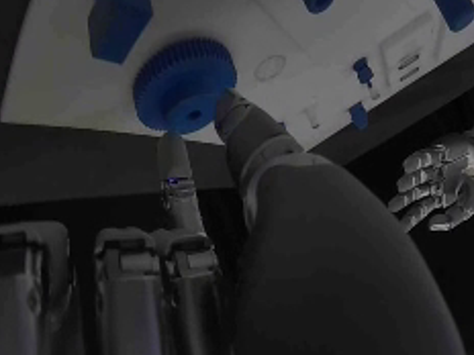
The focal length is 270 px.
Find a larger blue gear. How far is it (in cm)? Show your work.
Location: (178, 88)
Edges: (137, 110), (231, 64)
Size in the image = sqrt((231 - 137)^2 + (110 - 64)^2) = 105 px
Physical size: about 5.5 cm
Depth = focal length * physical size / size in the image = 270 * 5.5 / 105 = 14.1 cm
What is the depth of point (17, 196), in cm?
18.1
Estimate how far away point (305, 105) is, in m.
0.266
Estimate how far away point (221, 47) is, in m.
0.140
